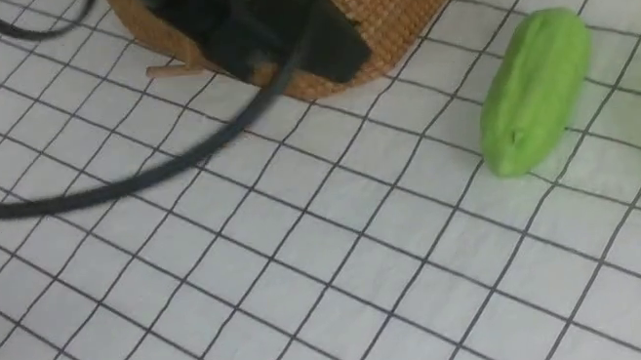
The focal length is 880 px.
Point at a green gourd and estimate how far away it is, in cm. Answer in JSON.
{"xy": [534, 91], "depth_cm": 51.7}
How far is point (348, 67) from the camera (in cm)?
40.9
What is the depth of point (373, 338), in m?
0.512
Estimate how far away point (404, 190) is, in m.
0.559
